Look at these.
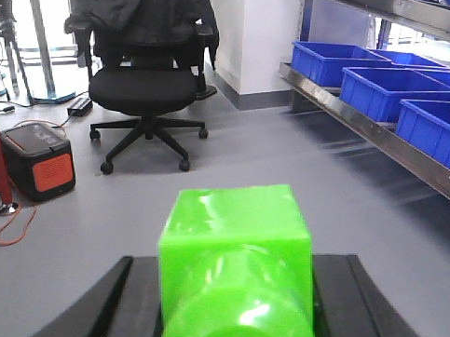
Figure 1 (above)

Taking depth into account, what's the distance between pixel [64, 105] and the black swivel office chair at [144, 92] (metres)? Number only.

1.02

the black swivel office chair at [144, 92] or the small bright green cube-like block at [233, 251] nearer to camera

small bright green cube-like block

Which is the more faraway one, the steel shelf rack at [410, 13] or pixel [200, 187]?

pixel [200, 187]

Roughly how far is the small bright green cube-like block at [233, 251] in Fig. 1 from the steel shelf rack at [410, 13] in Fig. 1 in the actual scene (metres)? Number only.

1.85

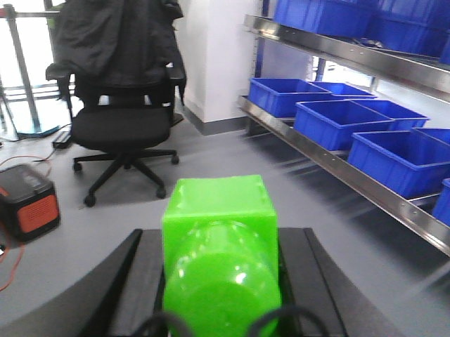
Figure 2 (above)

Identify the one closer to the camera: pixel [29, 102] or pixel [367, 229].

pixel [367, 229]

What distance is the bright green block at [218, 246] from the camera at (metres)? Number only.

0.09

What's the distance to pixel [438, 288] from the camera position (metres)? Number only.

1.51

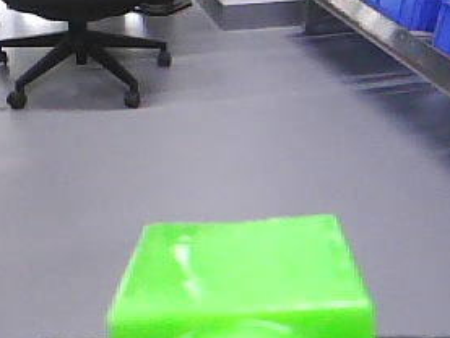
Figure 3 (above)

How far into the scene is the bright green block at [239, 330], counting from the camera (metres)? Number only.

0.09

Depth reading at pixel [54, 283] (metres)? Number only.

1.87

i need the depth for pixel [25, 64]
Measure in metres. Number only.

2.92

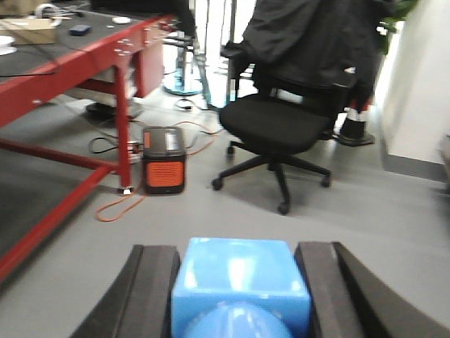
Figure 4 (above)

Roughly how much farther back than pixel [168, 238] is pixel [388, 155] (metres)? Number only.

0.54

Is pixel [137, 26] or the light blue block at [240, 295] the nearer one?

light blue block at [240, 295]

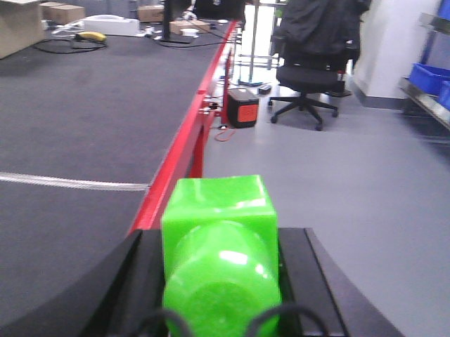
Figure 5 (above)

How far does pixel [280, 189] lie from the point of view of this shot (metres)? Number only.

2.06

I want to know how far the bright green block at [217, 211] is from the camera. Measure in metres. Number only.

0.10

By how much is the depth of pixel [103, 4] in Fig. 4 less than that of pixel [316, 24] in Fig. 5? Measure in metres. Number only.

0.85

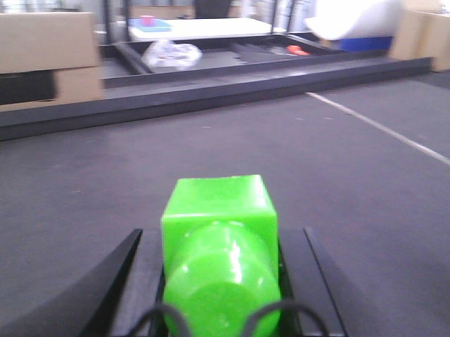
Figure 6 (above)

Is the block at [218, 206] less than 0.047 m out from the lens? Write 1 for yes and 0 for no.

0

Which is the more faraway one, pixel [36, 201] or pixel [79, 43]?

pixel [79, 43]

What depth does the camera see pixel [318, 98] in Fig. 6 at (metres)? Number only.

1.26

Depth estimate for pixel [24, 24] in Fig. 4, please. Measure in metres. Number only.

1.38

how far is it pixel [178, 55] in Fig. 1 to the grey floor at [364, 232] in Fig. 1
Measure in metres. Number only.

1.27

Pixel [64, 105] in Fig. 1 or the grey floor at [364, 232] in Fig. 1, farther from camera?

pixel [64, 105] in Fig. 1

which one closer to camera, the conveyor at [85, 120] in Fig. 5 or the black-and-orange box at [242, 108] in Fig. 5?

conveyor

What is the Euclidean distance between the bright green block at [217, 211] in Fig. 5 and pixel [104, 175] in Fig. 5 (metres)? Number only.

0.73

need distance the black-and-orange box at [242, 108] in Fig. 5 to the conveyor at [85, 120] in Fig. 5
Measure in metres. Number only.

1.76

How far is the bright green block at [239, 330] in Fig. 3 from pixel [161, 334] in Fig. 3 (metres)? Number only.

0.01

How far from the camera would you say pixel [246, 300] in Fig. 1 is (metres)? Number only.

0.08

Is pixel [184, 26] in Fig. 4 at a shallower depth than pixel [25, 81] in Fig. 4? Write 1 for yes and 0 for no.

0

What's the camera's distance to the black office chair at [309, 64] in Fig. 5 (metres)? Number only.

3.04

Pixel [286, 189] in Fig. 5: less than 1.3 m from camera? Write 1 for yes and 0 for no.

0

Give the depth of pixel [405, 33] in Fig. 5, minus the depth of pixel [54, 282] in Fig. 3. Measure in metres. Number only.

1.12

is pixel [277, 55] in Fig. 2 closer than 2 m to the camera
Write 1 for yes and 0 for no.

0

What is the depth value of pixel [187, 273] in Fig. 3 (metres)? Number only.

0.10

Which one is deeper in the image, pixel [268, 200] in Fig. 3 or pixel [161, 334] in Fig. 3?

pixel [268, 200] in Fig. 3

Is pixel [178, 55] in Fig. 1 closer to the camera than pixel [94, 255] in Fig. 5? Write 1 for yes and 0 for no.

0

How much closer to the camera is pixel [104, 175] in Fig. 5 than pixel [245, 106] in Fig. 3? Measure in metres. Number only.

1.93

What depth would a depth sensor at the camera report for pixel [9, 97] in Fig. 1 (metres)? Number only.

2.92

